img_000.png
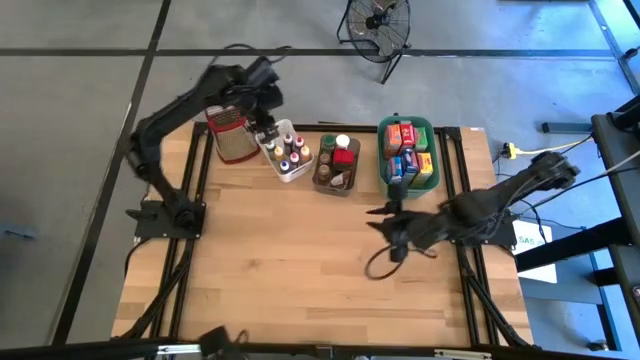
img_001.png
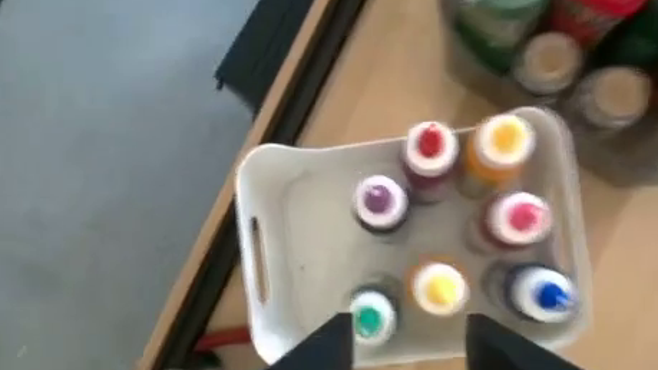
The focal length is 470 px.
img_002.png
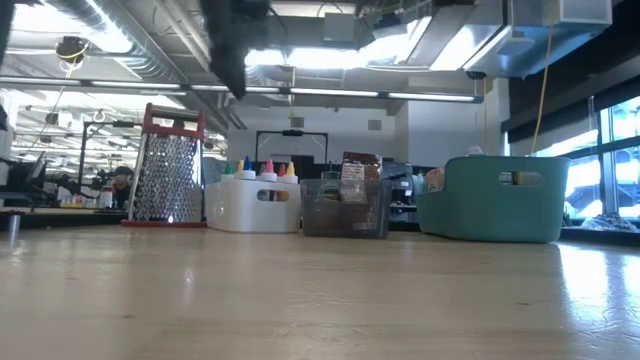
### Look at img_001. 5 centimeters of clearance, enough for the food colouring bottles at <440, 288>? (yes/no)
yes

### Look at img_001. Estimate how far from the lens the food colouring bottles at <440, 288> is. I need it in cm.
23.8 centimeters

